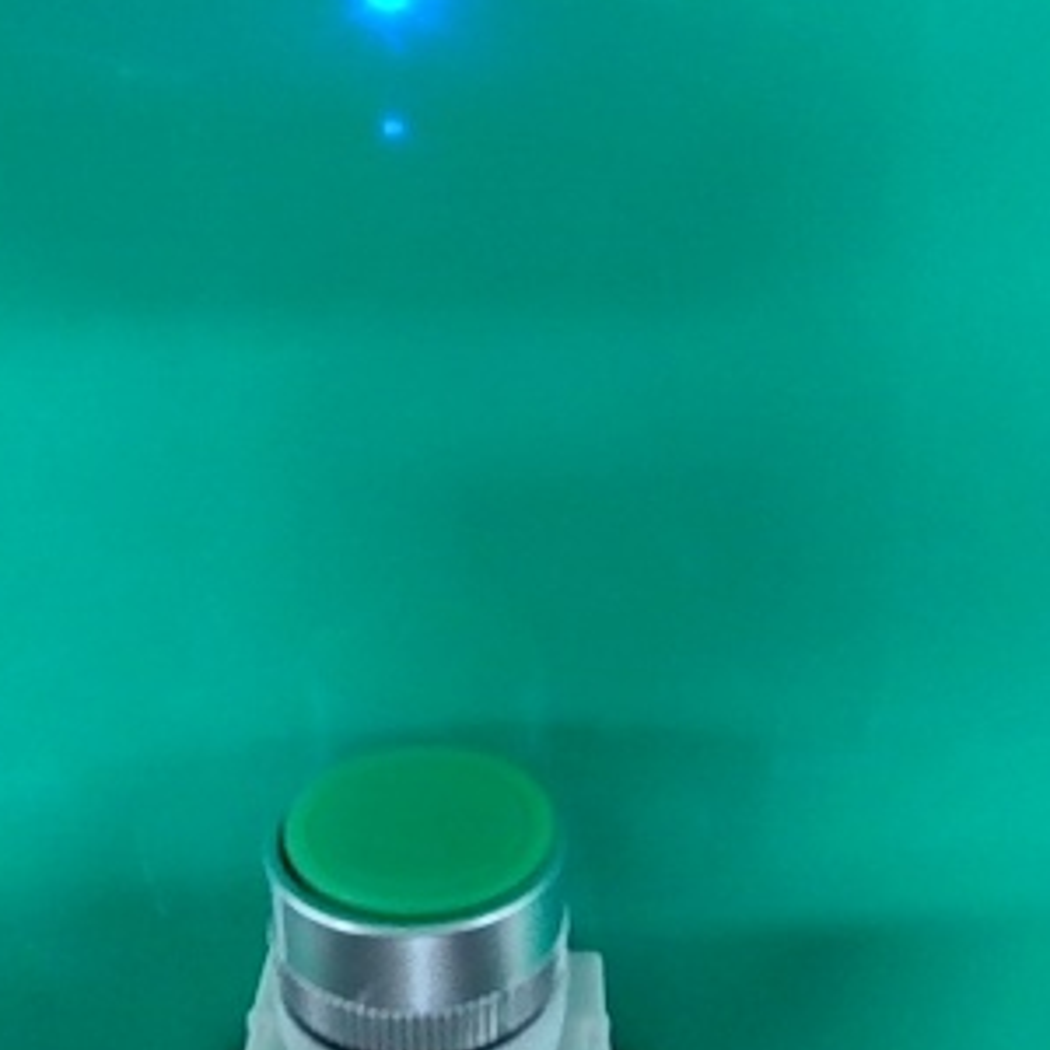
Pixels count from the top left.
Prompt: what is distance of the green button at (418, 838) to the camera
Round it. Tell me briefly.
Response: The green button at (418, 838) has a depth from the camera of 5 in.

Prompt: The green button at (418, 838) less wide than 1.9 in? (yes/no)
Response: Yes

